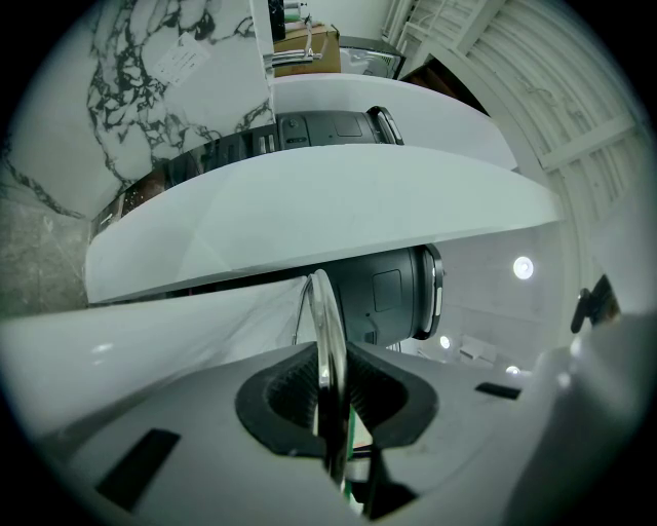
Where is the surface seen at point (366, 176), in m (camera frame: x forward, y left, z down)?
(0.268, -0.070, -0.167)

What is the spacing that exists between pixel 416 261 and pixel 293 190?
55.4cm

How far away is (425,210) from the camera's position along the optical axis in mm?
275

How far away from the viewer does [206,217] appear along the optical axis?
0.768 feet

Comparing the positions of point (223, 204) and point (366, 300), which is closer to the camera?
point (223, 204)

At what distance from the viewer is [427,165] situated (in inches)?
11.24

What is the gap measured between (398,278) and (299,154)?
0.535 metres

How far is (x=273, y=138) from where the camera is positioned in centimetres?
54.7

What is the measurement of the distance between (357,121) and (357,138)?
4.61 inches

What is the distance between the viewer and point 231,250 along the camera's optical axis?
0.776ft

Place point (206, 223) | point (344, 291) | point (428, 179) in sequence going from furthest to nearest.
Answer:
1. point (344, 291)
2. point (428, 179)
3. point (206, 223)

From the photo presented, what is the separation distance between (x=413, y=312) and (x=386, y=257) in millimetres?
284

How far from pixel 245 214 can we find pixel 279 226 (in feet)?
0.219

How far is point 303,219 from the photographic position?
25.1 cm

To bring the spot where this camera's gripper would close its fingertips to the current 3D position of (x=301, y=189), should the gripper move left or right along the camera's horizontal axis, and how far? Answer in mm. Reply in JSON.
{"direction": "left", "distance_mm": 59}

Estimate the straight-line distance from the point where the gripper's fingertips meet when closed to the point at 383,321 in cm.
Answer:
56.2

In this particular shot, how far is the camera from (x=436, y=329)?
23.52 inches

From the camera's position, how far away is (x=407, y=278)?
58.7cm

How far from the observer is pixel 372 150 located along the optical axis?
10.75 inches

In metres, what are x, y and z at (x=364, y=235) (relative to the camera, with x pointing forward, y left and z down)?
(0.260, -0.060, -0.048)

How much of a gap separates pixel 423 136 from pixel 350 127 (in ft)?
1.323

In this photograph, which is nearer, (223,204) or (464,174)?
(223,204)

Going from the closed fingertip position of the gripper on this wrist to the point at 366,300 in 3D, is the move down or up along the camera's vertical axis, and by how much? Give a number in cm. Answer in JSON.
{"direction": "down", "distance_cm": 8.6}

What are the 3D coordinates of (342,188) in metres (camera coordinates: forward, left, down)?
(0.261, -0.022, -0.135)

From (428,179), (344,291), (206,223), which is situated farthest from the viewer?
(344,291)

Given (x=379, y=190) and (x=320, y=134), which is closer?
(x=379, y=190)

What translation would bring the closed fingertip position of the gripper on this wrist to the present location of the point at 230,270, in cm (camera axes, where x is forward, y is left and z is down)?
(12.5, 17.6, -4.2)
